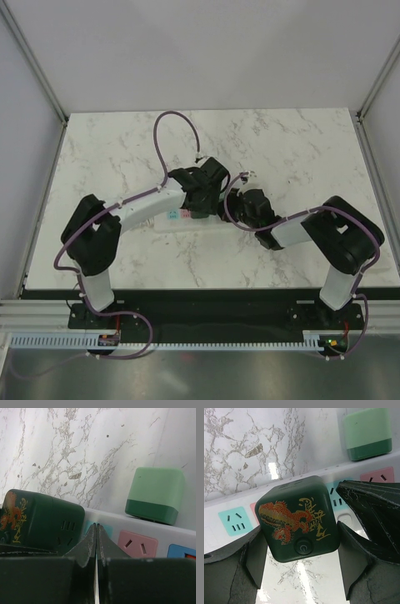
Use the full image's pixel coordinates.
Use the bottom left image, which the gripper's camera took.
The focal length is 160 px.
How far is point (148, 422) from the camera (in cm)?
17.4
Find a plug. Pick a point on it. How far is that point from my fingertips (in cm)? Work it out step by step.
Where the fingertips would meet: at (97, 528), depth ≈ 14.9 cm
Plug: at (38, 520), depth ≈ 11.9 cm
Forward = object depth - fingertip depth = 11.9 - 14.9 = -3.0 cm
Right of the fingertips ≈ -4.3 cm
Down from the fingertips ≈ -1.0 cm
Distance = sqrt(forward^2 + right^2 + down^2) = sqrt((-3.0)^2 + (-4.3)^2 + (-1.0)^2) = 5.3 cm
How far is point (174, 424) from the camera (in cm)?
15.6
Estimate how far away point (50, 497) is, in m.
0.129
